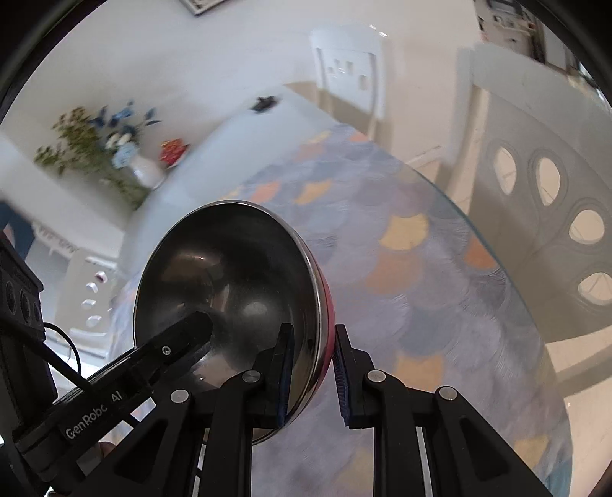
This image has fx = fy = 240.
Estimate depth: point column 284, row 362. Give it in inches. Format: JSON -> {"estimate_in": 3.5}
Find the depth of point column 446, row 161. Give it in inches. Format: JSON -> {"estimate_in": 10.5}
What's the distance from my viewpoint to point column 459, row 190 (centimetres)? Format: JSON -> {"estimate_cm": 27.6}
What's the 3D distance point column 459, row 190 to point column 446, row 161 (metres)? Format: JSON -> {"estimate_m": 0.046}
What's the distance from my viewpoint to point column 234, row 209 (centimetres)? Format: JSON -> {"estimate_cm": 12.0}
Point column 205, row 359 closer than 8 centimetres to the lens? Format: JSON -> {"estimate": false}
